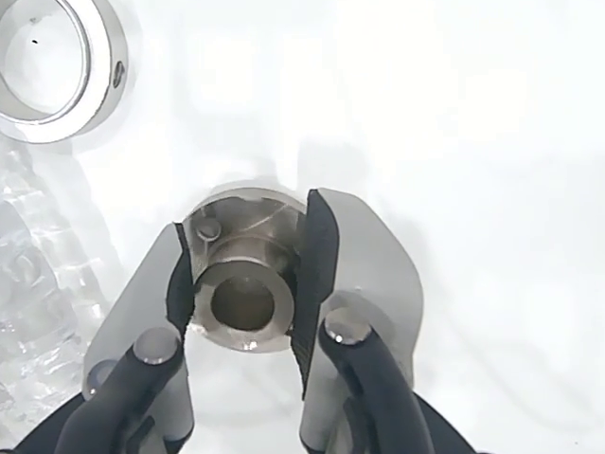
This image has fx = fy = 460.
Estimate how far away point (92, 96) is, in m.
0.129
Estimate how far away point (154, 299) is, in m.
0.100
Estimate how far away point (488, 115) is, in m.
0.133
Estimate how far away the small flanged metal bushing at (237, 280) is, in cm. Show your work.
Actual size ≈ 4.4 cm
Edge pixels: (230, 348), (247, 188)
Size in the image = √((247 - 230)² + (348 - 188)²) = 161 px
Distance = focal length · actual size / size in the image = 460 · 4.4 / 161 = 12.6 cm
